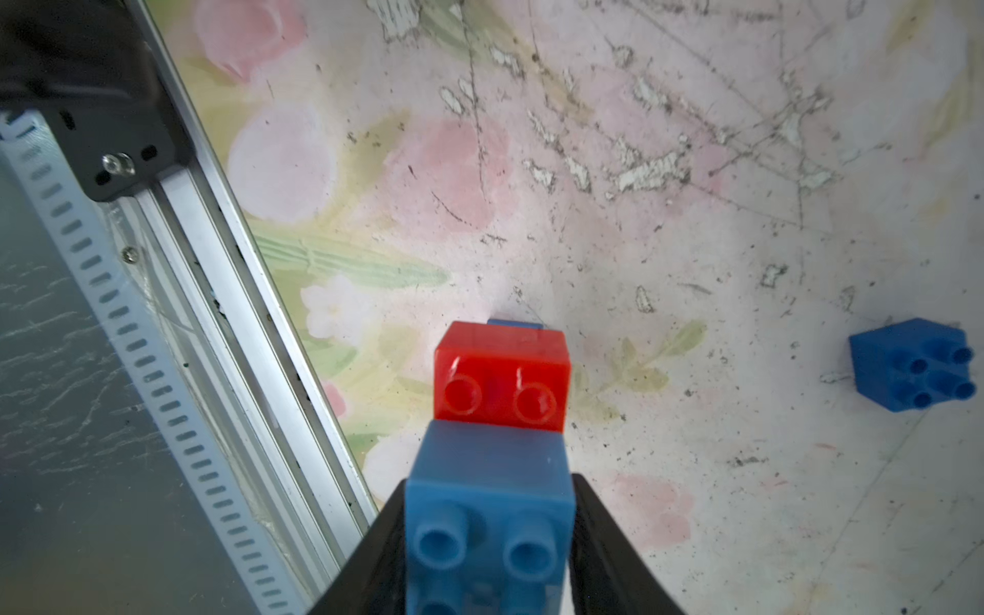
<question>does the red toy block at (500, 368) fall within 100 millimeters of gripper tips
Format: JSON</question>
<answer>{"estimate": true}</answer>
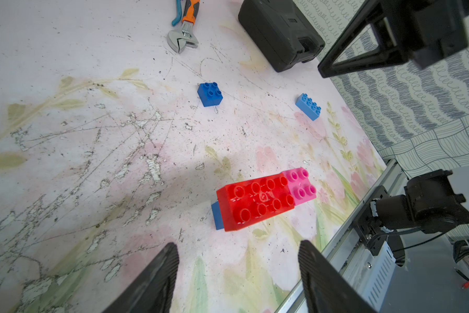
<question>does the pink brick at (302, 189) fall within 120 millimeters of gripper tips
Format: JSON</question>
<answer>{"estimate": true}</answer>
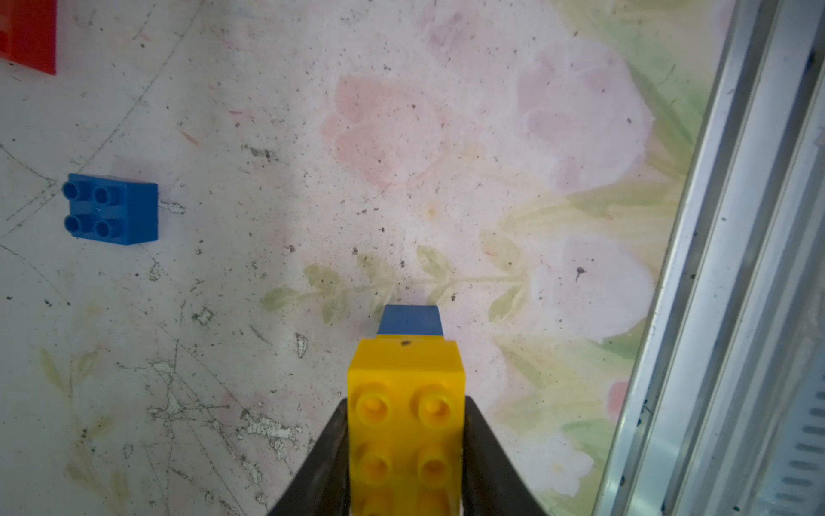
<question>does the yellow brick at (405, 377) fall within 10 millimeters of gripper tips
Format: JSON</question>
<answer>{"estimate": false}</answer>
